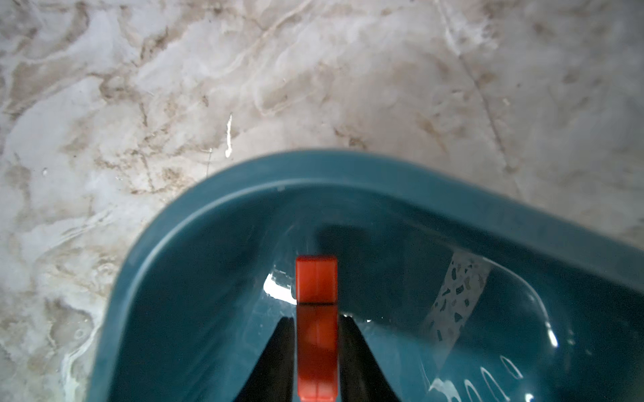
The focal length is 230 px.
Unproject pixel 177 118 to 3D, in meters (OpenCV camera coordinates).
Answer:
(-0.068, -0.037, 0.109)

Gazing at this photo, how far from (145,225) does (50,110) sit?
7.4 cm

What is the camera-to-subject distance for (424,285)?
101 millimetres

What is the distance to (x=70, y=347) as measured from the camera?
13.9 centimetres

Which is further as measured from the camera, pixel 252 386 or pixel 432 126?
pixel 432 126

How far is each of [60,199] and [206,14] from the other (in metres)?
0.123

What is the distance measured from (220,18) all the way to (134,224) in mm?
106

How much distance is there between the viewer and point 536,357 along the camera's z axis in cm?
9.8

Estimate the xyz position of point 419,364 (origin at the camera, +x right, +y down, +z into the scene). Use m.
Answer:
(0.048, 0.072, 0.106)

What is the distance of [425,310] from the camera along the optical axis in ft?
0.335

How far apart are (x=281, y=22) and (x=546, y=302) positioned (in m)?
0.158

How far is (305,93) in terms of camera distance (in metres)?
0.100

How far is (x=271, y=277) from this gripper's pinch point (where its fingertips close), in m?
0.031

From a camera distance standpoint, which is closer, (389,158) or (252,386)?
(252,386)

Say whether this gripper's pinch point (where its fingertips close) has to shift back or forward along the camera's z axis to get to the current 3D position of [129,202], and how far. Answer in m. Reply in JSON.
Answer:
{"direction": "forward", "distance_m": 0.024}

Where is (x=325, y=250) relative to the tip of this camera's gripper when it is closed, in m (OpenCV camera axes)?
(0.003, -0.029, 0.009)

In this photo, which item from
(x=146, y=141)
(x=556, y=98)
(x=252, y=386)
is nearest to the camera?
(x=252, y=386)

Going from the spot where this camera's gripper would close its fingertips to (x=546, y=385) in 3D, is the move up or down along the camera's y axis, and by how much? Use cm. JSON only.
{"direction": "down", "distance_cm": 2.5}

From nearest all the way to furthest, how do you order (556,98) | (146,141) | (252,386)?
(252,386), (556,98), (146,141)

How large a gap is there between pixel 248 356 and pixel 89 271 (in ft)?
0.337

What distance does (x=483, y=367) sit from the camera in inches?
4.03

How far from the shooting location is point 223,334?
10.8cm

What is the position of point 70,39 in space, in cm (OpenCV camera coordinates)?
(-12.1, -7.4, 11.1)

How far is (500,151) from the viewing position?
0.305 feet

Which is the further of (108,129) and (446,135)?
(108,129)

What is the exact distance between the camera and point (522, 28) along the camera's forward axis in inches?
3.39

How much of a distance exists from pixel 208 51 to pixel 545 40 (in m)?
0.138
